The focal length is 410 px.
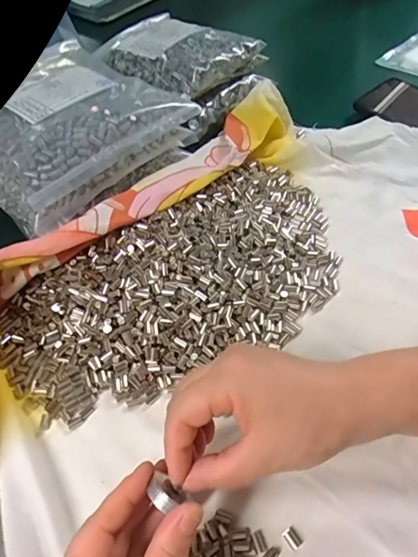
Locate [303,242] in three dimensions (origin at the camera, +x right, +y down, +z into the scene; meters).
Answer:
(0.089, -0.034, 0.387)

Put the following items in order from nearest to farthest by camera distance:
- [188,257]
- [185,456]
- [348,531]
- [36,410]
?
[185,456] → [348,531] → [36,410] → [188,257]

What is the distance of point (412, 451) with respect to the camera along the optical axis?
0.876 feet

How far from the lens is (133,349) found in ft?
1.071

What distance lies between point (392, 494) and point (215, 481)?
122 mm

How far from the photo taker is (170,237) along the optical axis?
0.369 meters

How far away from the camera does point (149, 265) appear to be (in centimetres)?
35.5

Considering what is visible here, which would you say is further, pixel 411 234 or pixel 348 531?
pixel 411 234

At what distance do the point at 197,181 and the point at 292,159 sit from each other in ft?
0.419

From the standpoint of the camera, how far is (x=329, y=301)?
1.147ft

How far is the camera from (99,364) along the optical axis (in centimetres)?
32.4

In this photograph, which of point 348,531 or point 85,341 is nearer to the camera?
point 348,531

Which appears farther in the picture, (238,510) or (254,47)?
(254,47)

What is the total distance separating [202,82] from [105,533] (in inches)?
16.37

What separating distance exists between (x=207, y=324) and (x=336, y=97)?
89.1 cm

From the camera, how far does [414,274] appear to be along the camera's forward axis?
0.358 meters

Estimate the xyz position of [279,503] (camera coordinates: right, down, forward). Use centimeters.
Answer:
(4.5, 14.1, 25.9)

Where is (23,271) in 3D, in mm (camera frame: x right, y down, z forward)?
(-166, -7, 369)

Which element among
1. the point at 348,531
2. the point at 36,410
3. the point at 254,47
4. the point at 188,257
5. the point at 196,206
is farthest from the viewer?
the point at 254,47

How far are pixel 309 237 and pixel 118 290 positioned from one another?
7.22 inches

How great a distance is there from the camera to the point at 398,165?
451 millimetres

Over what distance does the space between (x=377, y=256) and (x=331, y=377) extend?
0.197 metres

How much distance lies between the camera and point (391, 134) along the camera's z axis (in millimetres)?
471
